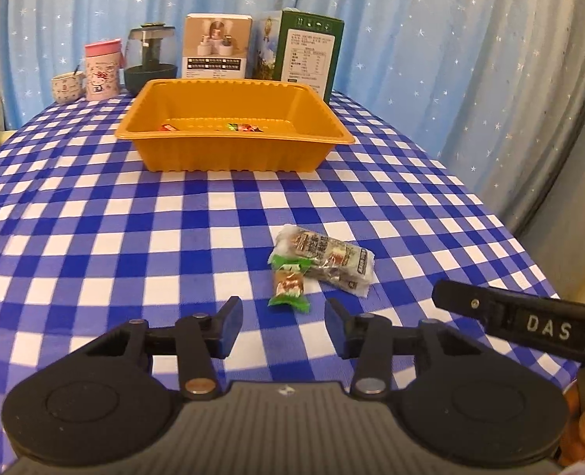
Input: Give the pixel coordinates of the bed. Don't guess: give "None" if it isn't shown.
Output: None
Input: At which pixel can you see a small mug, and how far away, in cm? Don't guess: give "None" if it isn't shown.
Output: (x=66, y=87), 44.6 cm
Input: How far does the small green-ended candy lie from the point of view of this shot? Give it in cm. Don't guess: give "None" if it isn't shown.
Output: 21.1 cm
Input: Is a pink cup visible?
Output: yep
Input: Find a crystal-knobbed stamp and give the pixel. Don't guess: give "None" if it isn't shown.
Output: None
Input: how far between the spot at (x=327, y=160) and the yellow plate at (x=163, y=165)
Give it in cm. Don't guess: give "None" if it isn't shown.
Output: None
